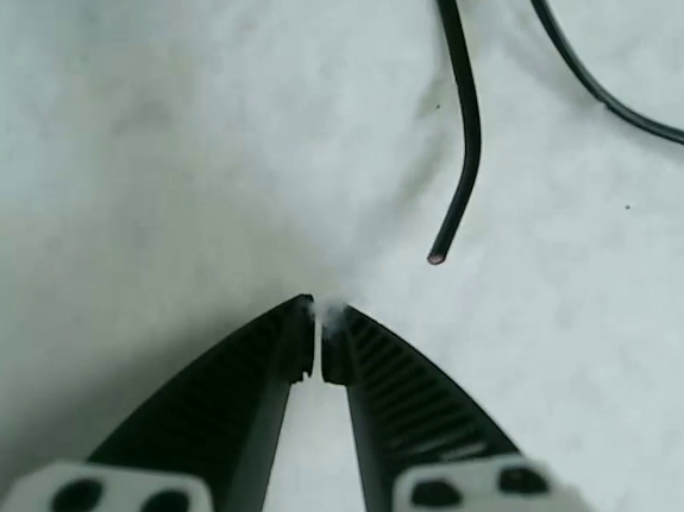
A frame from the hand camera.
> The spot at 451,264 — depth (m)? A rough figure will do.
0.14 meters.
> How far is the spot at 306,320 from where the picture was taken (m)? A rough figure will do.
0.13 meters.
> Quick one: depth of the spot at 509,289 (m)? A rough figure will do.
0.14 meters.
> Distance between the spot at 592,244 and the spot at 306,320 please
(in m) A rough figure will do.
0.08 meters.
> What's the camera depth reading for the spot at 658,349 (m)? A rough figure will do.
0.15 meters.
